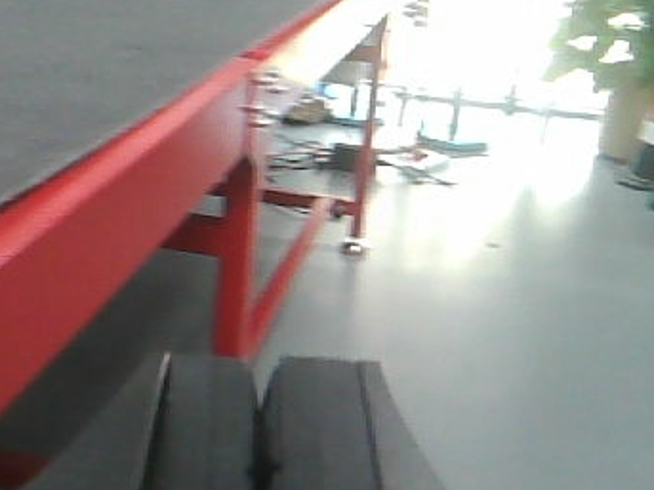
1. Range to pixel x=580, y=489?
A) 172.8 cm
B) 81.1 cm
A)
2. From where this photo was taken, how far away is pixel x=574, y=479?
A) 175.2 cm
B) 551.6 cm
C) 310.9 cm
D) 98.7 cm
A)
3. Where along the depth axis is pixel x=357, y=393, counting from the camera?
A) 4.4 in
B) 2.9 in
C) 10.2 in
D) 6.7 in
A)
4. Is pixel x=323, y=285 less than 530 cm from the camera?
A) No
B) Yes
B)
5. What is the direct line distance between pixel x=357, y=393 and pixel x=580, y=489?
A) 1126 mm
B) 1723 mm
B)
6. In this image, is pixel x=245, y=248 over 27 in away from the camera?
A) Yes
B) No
A)
